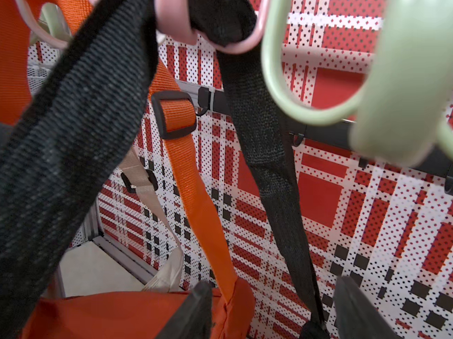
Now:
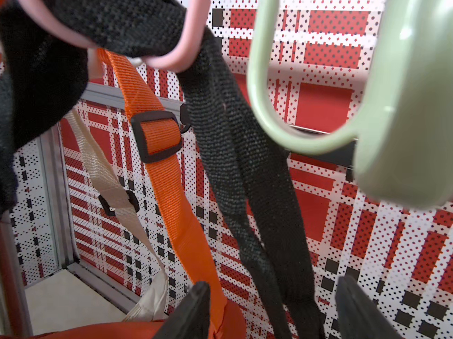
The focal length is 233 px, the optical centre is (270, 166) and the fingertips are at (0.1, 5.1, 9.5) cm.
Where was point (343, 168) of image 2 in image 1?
[357, 155]
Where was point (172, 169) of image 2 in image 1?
[188, 148]
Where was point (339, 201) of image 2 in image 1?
[351, 189]
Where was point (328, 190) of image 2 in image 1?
[341, 177]
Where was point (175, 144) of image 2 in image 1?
[190, 124]
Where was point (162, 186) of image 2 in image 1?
[179, 163]
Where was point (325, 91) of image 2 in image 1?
[341, 76]
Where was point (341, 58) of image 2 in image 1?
[360, 42]
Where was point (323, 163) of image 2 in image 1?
[337, 150]
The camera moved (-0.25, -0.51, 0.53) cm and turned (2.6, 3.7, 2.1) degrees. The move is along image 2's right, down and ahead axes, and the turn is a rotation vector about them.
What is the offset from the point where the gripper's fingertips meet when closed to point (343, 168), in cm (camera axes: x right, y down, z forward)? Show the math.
Same point in image 1: (357, 155)
Lens distortion: small
Corrected for the turn = (357, 155) rotated by (-2.6, -3.7, -2.1) degrees = (340, 163)
Disparity in y = 163 - 168 = -5 px, too small to triangulate
Depth by eye ≈ 31.3 cm
Right of the camera = (x - centre x) * depth / focal length = (343 - 270) * 31.3 / 233 = 9.8 cm
Down from the camera = (y - centre y) * depth / focal length = (168 - 166) * 31.3 / 233 = 0.3 cm
From the fingertips = (right, down, depth) - fingertips = (9.8, 0.3, 31.3) - (0.1, 5.1, 9.5) = (9.7, -4.8, 21.8) cm
Between the fingers? no
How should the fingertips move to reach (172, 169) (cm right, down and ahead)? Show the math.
Same point in image 1: (188, 148)
Lens distortion: small
Corrected for the turn = (188, 148) rotated by (-2.6, -3.7, -2.1) degrees = (170, 162)
Disparity in y = 162 - 169 = -7 px, too small to triangulate
Depth by eye ≈ 16.0 cm
Right of the camera = (x - centre x) * depth / focal length = (172 - 270) * 16.0 / 233 = -6.7 cm
Down from the camera = (y - centre y) * depth / focal length = (169 - 166) * 16.0 / 233 = 0.2 cm
From the fingertips = (right, down, depth) - fingertips = (-6.7, 0.2, 16.0) - (0.1, 5.1, 9.5) = (-6.8, -4.9, 6.5) cm
Between the fingers? no
